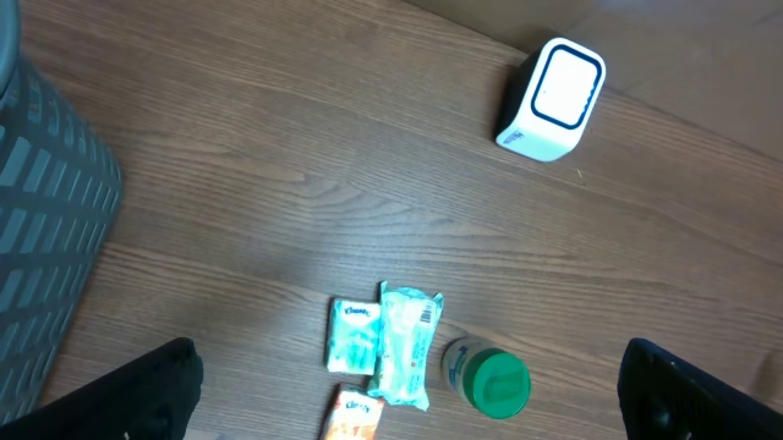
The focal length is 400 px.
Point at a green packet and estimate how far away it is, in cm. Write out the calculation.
Position in the image: (411, 311)
Opposite edges: (396, 403), (412, 288)
Span in pixels = √((412 - 396)² + (403 - 288)²) = 116 px
Real span ≈ 12.3 cm
Distance = focal length · real span / span in pixels = 400 · 12.3 / 116 = 42.4 cm
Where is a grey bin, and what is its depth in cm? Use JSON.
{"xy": [61, 177], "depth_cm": 26.3}
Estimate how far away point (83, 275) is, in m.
0.363
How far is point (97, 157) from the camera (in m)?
0.323
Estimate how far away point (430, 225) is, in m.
0.482
